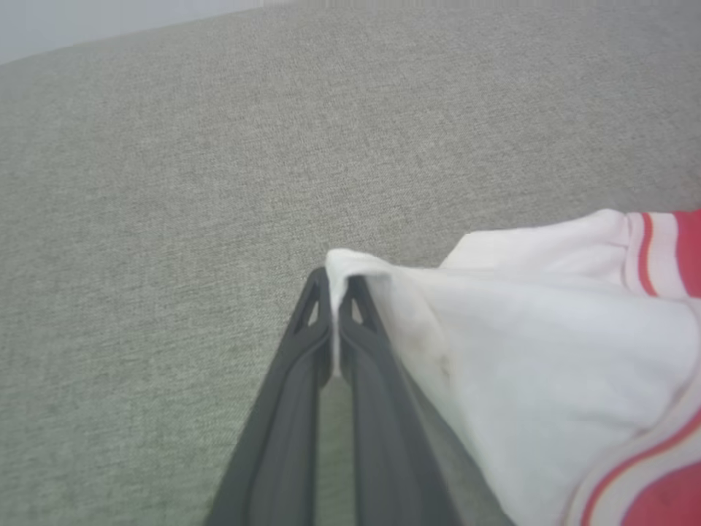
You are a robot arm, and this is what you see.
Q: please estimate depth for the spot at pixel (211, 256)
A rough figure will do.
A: 15 cm, roughly.
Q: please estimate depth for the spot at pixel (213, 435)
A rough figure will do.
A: 12 cm, roughly.
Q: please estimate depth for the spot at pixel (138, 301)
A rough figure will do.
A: 14 cm, roughly.
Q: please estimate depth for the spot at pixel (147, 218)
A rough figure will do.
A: 16 cm, roughly.
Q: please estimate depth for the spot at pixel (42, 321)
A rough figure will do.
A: 14 cm, roughly.
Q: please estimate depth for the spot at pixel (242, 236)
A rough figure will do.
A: 15 cm, roughly.
